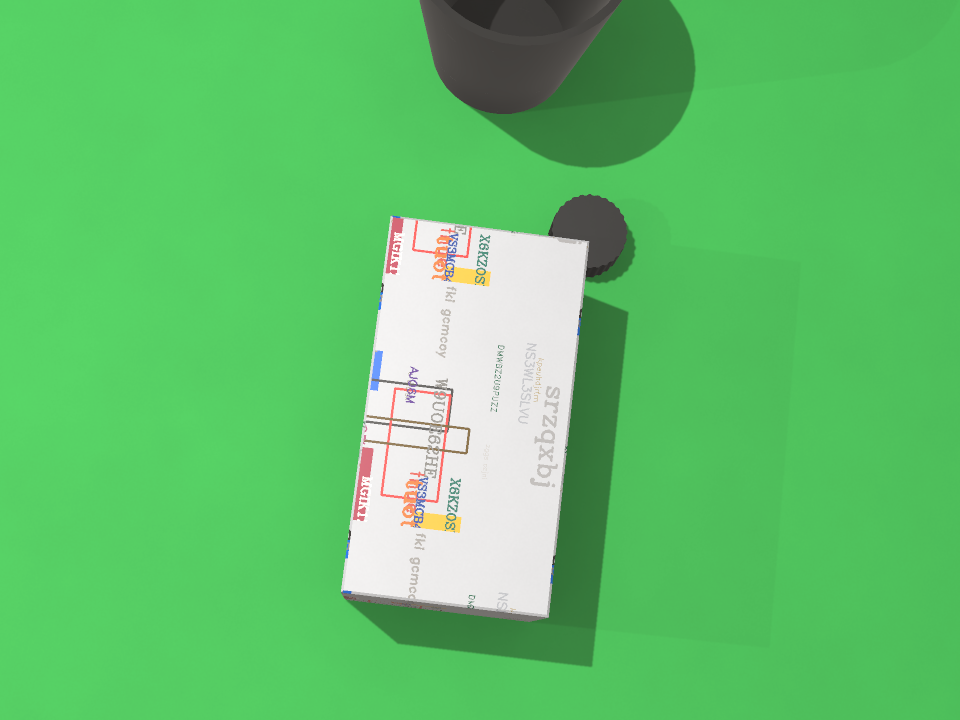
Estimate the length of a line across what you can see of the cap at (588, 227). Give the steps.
True span ≈ 2.9 cm
Edges: (566, 201), (616, 259)
Apparent span = √((616 − 566)² + (259 − 201)²) = 77 px
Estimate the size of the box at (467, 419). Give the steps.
True span ≈ 12.6 cm
Edges: (443, 611), (491, 229)
Apparent span = √((491 − 443)² + (611 − 229)²) = 385 px
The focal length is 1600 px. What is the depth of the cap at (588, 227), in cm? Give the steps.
Depth = focal length × true span ÷ apparent span = 1600 × 2.9 ÷ 77 = 60.3 cm
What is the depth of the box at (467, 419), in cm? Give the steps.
Depth = focal length × true span ÷ apparent span = 1600 × 12.6 ÷ 385 = 52.4 cm
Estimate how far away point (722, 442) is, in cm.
59.6
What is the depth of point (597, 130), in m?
0.615
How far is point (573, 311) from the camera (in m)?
0.530
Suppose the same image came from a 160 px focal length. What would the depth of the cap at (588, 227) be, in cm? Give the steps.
Depth = focal length × true span ÷ apparent span = 160 × 2.9 ÷ 77 = 6.0 cm
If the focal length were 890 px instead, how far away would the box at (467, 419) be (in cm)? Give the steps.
Depth = focal length × true span ÷ apparent span = 890 × 12.6 ÷ 385 = 29.1 cm
